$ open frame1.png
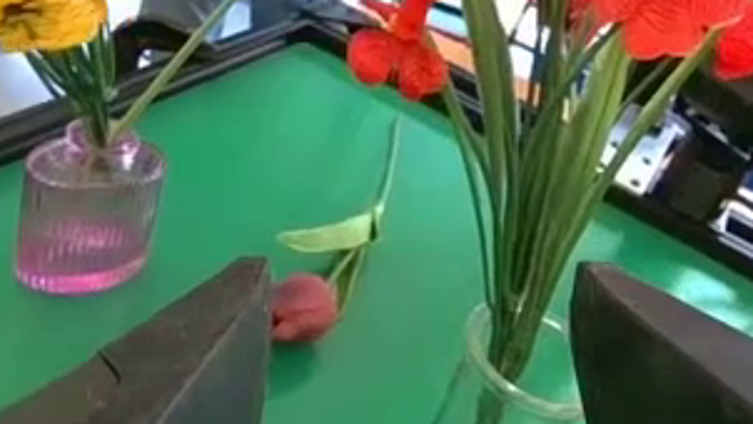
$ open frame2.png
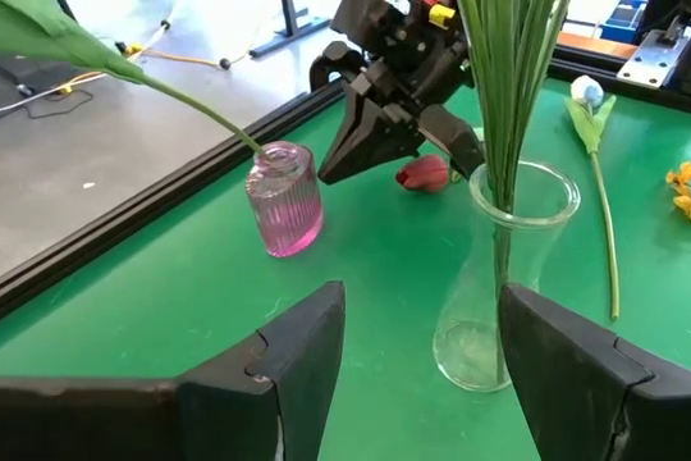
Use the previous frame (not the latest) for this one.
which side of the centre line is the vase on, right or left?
Left
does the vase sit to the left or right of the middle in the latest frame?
Right
